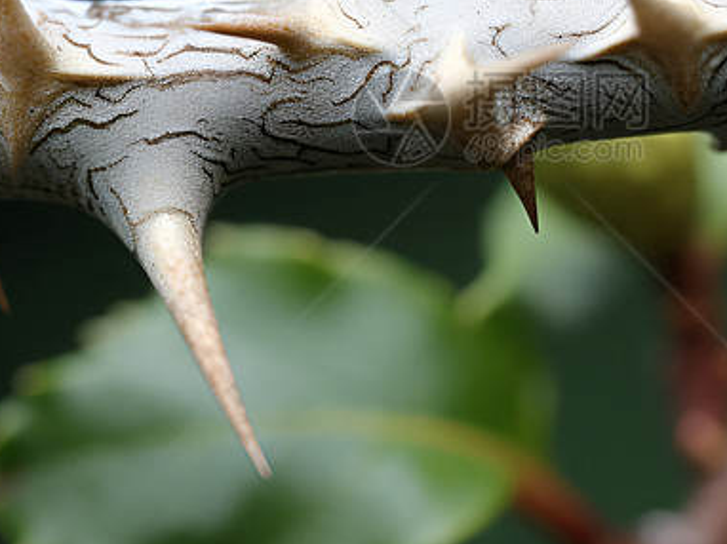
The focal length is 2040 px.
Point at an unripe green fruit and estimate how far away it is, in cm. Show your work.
Pixel: (630, 189)
Endpoints: (535, 164), (697, 206)
Size in pixels = √((697 − 535)² + (206 − 164)²) = 167 px
Real size ≈ 1.2 cm
Depth = focal length × real size / size in pixels = 2040 × 1.2 / 167 = 14.7 cm
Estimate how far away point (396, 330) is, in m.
0.156
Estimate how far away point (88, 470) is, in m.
0.145
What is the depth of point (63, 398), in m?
0.147
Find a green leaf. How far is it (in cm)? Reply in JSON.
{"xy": [318, 409], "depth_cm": 15.2}
